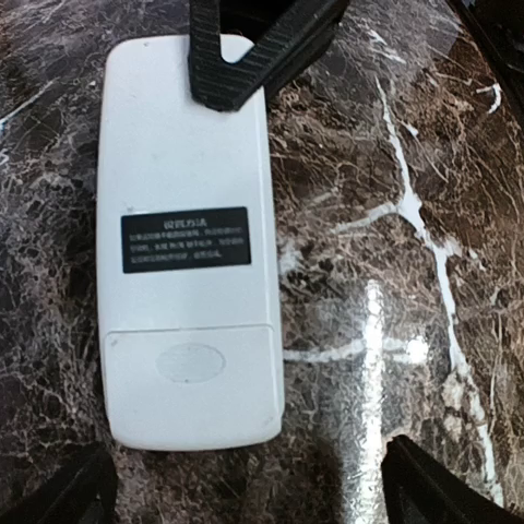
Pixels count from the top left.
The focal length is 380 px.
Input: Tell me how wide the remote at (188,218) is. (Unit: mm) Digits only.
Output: 51
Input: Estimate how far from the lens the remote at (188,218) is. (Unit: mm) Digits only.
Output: 105
